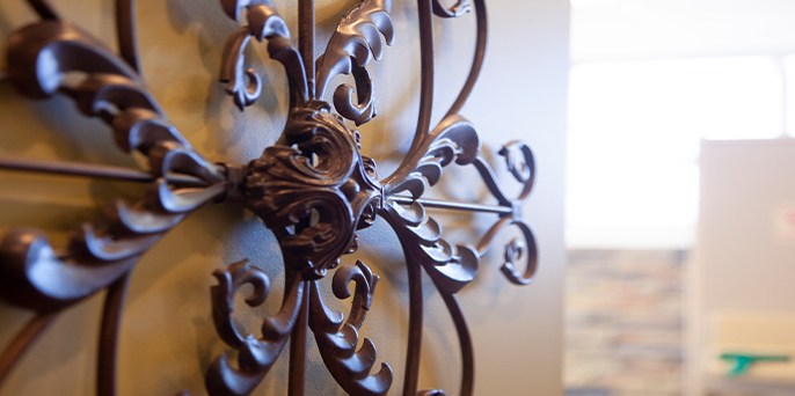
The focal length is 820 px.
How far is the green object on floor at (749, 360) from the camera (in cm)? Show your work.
Edges: (719, 357), (790, 357)
Physical size ≈ 16.3 cm
Apparent size = 790 − 719 = 71 px
Depth = focal length × physical size / apparent size = 820 × 16.3 / 71 = 188.3 cm
